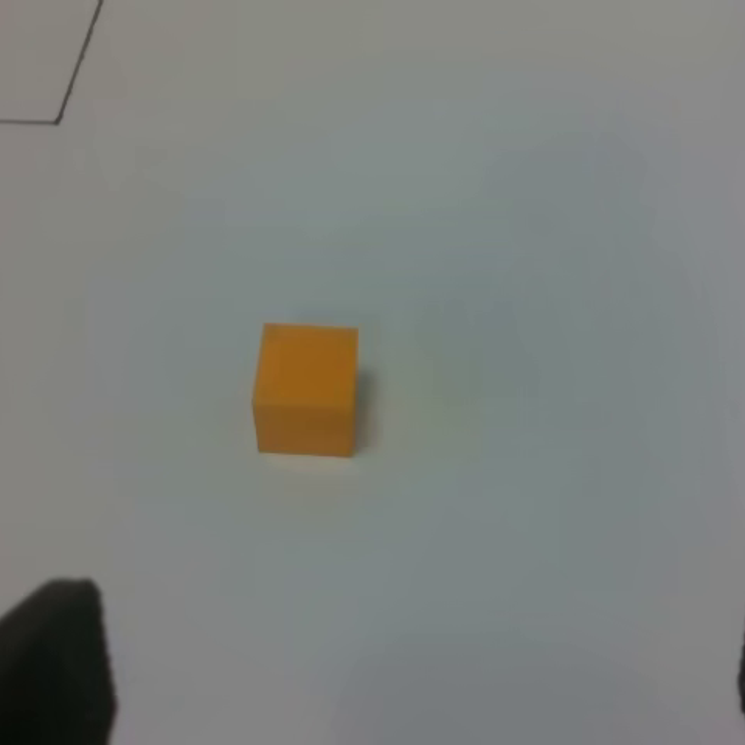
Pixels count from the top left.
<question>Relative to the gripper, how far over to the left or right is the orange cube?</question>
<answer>2.7 centimetres to the left</answer>
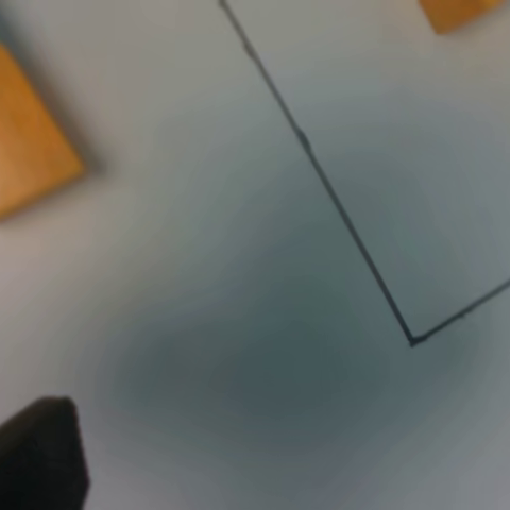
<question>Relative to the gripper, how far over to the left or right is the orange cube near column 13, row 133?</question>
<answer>8.6 centimetres to the left</answer>
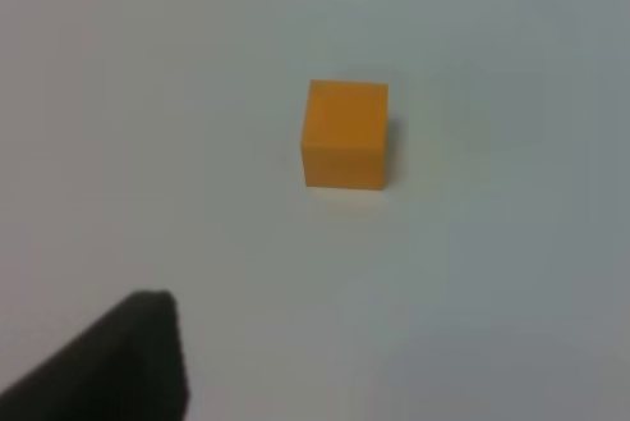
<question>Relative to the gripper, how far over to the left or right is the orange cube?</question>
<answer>2.7 centimetres to the left</answer>
